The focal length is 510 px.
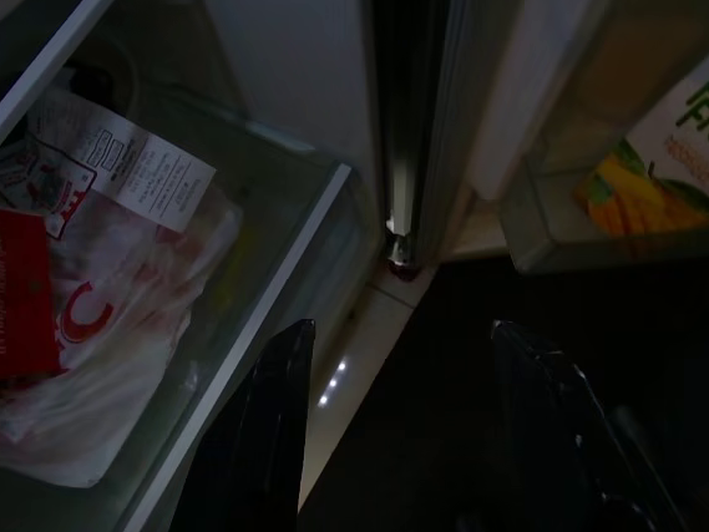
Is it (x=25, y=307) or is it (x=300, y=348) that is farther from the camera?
(x=25, y=307)

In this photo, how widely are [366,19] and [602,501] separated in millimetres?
185

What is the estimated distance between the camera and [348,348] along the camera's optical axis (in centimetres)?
69.8

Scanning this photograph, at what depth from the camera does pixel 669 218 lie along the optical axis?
220 mm

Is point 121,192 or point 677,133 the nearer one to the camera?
point 677,133

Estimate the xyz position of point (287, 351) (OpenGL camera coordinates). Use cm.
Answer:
(-1.2, -1.6, -9.5)

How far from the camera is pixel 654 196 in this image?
21.4 centimetres

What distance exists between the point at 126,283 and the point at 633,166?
0.871 ft

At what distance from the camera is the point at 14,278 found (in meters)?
0.263

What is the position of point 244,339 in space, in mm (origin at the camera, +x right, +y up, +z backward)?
(-72, -49, -340)

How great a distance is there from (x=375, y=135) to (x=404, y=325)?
1.459 feet

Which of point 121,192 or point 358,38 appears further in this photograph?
point 121,192

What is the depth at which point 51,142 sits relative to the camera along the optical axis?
0.936 feet

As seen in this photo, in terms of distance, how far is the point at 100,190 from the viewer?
0.922ft

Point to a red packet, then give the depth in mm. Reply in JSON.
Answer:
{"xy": [6, 297], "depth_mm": 259}

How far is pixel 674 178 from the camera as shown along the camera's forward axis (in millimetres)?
200

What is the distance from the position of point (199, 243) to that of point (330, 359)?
0.401m

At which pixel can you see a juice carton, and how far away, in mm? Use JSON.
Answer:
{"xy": [695, 136], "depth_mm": 182}

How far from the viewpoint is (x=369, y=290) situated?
0.720 m
